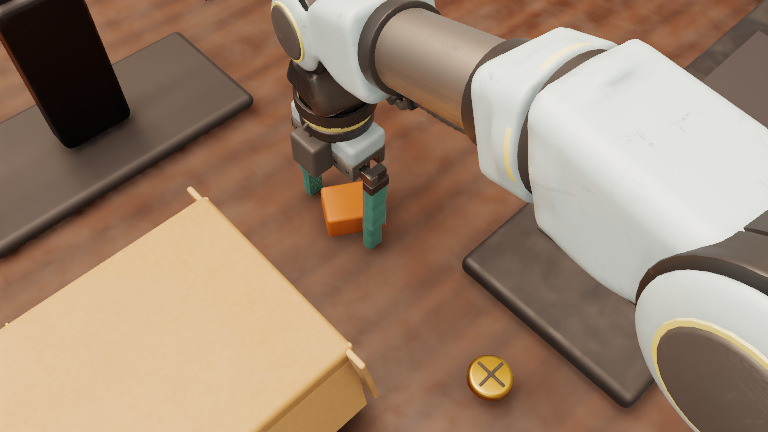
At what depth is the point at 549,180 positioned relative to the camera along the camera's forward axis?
28.4 centimetres

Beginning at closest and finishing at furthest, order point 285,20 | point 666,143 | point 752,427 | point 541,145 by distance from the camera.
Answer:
point 752,427 < point 666,143 < point 541,145 < point 285,20

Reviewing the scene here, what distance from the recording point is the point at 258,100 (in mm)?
792

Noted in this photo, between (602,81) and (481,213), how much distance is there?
438 millimetres

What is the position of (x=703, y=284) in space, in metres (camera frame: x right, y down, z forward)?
(0.108, 0.023, 0.226)

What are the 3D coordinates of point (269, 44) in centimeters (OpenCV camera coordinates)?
(-14.5, -21.7, 84.8)

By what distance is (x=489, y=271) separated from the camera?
0.640 metres

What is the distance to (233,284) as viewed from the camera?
490mm

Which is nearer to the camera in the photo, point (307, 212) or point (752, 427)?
point (752, 427)

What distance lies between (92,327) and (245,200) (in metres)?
0.264

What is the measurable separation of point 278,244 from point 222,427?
270mm

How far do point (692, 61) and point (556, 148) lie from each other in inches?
25.53

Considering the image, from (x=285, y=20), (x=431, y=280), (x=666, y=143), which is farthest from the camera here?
(x=431, y=280)

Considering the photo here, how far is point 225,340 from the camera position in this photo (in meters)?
0.465

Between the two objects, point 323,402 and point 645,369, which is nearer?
point 323,402

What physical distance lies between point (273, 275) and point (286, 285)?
1.3 centimetres

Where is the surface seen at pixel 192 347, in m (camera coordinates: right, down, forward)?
(-0.132, 0.090, 0.461)

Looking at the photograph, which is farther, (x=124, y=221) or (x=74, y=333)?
(x=124, y=221)

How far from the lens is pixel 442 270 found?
66.5 centimetres

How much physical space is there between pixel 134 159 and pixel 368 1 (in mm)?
410

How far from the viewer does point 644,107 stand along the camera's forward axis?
0.269 meters

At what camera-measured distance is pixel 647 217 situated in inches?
9.72

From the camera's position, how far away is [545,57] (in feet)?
0.967
